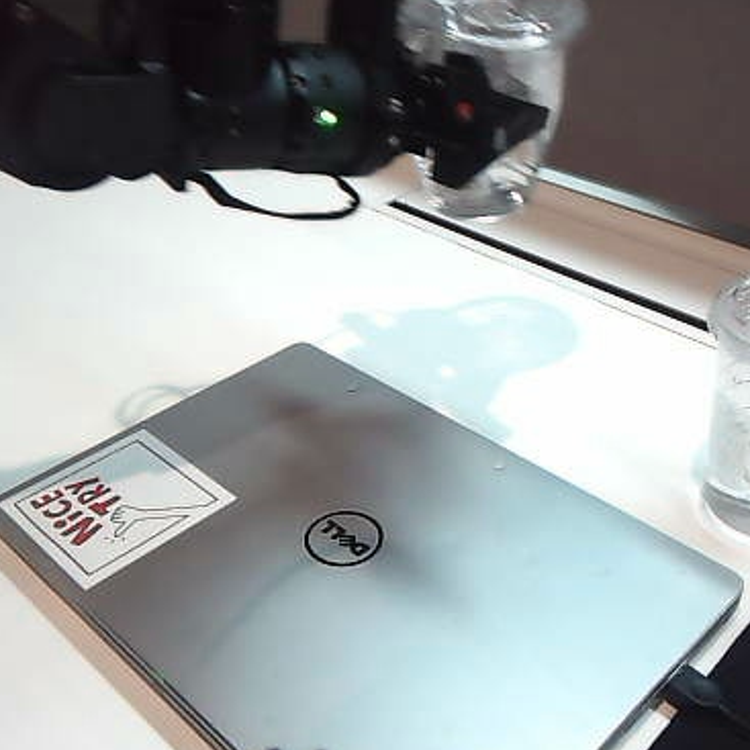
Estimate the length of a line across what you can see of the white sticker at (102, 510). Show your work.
Real size ≈ 8.9 cm
Edge pixels: (43, 546), (187, 461)
Size in the image = sqrt((187 - 43)^2 + (546 - 461)^2) = 167 px
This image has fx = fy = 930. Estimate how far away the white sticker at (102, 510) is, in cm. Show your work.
Distance = focal length * real size / size in the image = 930 * 8.9 / 167 = 49.6 cm
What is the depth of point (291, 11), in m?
1.011
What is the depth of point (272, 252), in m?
0.775
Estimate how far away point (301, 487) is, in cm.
50.2
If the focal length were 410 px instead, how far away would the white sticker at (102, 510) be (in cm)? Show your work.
Distance = focal length * real size / size in the image = 410 * 8.9 / 167 = 21.9 cm
